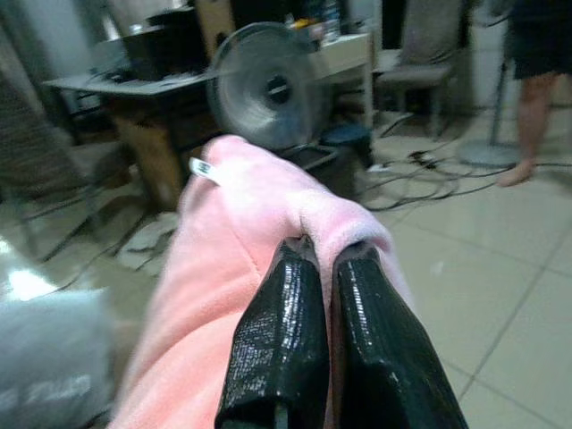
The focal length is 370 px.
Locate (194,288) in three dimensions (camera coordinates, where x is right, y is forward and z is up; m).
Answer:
(-0.036, 0.138, -0.028)

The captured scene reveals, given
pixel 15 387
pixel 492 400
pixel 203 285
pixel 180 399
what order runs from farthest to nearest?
pixel 492 400 → pixel 15 387 → pixel 203 285 → pixel 180 399

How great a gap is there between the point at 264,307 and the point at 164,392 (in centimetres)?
6.3

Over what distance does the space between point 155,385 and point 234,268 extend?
0.04 meters

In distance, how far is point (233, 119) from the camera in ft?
3.75

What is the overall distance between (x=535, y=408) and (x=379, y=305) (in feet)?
3.37

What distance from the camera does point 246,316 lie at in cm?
6.8

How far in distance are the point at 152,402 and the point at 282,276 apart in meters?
0.07

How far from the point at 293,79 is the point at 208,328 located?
115.9 cm

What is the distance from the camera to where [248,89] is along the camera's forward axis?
1157 millimetres

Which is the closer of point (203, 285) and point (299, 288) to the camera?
point (299, 288)

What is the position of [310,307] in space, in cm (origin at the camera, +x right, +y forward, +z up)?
(0.4, 6.5, -1.7)

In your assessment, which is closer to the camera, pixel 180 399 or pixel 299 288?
pixel 299 288

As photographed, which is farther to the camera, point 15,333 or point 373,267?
point 15,333

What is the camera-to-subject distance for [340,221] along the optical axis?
0.09 m

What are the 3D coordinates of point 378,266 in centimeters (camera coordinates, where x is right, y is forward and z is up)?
(1.8, 7.5, -1.1)

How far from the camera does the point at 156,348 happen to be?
0.428ft

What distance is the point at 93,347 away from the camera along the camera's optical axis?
54.4 centimetres

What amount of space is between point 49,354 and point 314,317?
0.58 meters

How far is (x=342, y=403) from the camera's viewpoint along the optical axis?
64 millimetres

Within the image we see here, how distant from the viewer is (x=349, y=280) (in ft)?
0.23

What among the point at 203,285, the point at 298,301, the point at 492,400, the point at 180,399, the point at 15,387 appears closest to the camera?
the point at 298,301

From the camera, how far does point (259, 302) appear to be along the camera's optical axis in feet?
0.23
